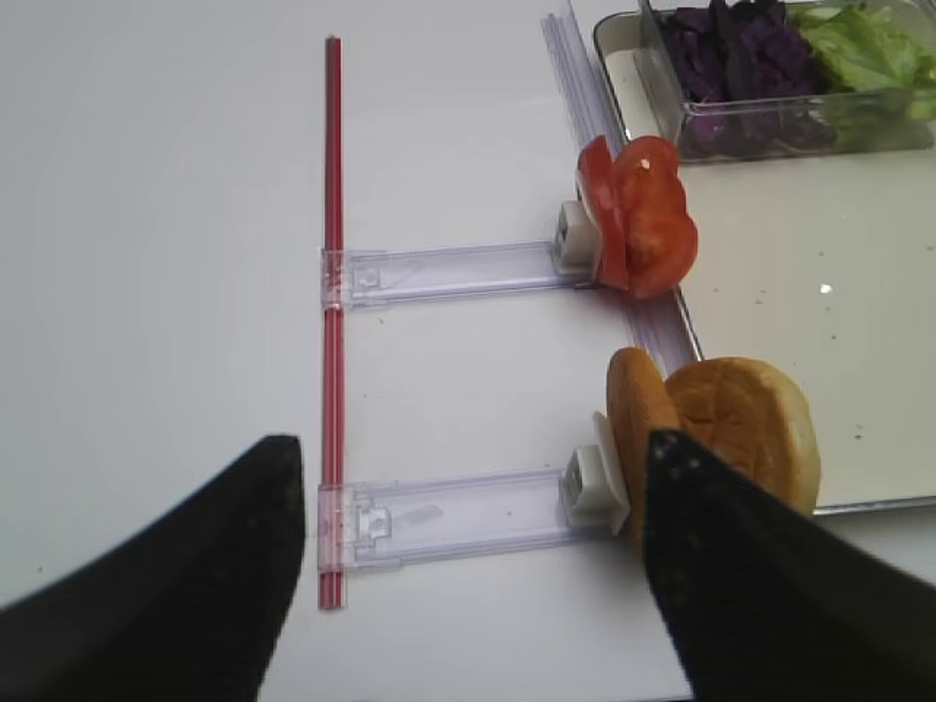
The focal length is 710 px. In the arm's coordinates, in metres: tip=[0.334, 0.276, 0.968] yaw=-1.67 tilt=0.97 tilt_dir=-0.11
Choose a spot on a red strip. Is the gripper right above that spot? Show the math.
Red strip: pixel (332, 383)
Where the gripper would land: (457, 673)
Error right in the picture ≈ -0.066 m
Error up in the picture ≈ 0.135 m
Picture right, in the arm's axes = (cos(yaw), sin(yaw)) = (cos(-1.67), sin(-1.67)) = (-0.099, -0.995)
Picture up, in the arm's axes = (-sin(yaw), cos(yaw)) = (0.995, -0.099)
Move = error right * picture right + error up * picture up = -0.066 * (-0.099, -0.995) + 0.135 * (0.995, -0.099) = (0.141, 0.052) m
New position = tip + move = (0.334, 0.276) + (0.141, 0.052) = (0.475, 0.328) m
Distance to move = sqrt(0.141^2 + 0.052^2) = 0.150 m
Lined up (within 0.02 m)? 0.150 >= 0.02, so no
